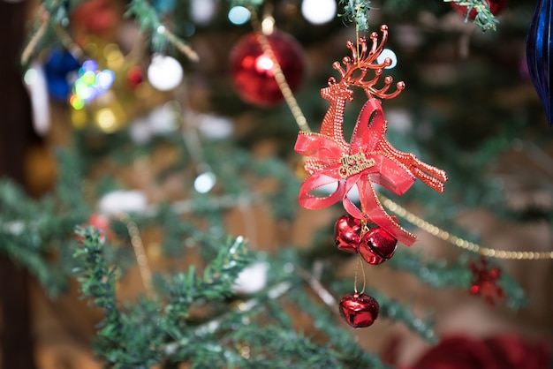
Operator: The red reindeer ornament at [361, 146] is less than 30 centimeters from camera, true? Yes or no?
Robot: No
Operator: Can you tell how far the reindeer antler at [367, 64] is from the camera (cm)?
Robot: Around 53.4 centimeters
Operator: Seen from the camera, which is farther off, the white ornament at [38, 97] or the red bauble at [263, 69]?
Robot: The white ornament
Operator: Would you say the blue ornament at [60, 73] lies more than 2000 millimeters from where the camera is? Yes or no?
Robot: No
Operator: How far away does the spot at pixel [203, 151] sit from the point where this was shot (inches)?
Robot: Around 36.9 inches
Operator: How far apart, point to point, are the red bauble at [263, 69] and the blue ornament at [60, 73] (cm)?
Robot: Around 20.5 centimeters
